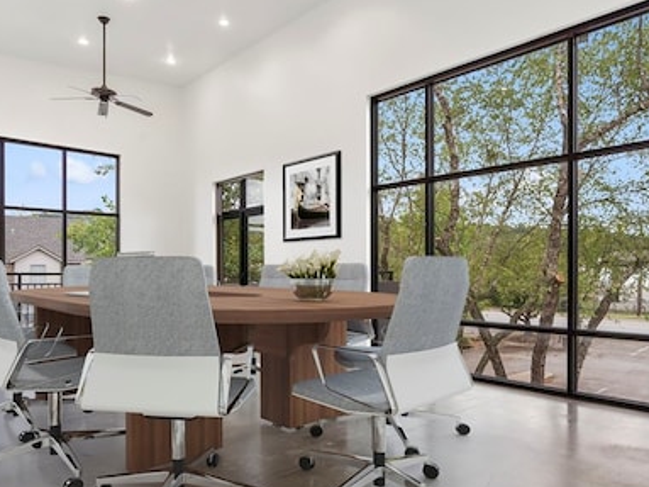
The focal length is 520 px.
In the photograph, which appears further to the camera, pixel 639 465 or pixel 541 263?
pixel 541 263

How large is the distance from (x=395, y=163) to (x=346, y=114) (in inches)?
34.2

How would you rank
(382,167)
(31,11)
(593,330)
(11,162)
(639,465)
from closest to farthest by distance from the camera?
(639,465)
(593,330)
(382,167)
(31,11)
(11,162)

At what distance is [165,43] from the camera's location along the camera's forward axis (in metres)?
7.32

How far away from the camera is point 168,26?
6784 millimetres

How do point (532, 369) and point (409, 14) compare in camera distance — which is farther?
point (409, 14)

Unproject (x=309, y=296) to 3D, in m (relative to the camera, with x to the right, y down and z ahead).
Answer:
(-0.06, 0.26, 2.56)

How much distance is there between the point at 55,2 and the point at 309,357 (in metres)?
5.31

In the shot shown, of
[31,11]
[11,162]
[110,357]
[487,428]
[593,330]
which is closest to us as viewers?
[110,357]

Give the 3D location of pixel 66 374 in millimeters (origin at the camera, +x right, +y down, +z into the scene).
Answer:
(-1147, 597, 2505)

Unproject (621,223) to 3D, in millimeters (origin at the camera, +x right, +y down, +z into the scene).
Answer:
(2154, -151, 3539)

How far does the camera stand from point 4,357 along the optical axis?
8.34 feet

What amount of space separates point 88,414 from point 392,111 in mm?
3779

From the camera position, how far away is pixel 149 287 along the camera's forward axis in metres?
1.75

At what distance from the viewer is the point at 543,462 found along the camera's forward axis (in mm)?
2410

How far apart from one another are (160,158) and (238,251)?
2269 millimetres

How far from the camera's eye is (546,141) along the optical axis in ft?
13.2

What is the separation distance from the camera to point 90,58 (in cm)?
794

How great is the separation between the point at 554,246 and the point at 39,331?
3661mm

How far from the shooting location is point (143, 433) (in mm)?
2556

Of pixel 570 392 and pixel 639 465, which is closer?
pixel 639 465

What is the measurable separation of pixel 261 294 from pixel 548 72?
9.45 ft

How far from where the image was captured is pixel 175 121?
9141mm
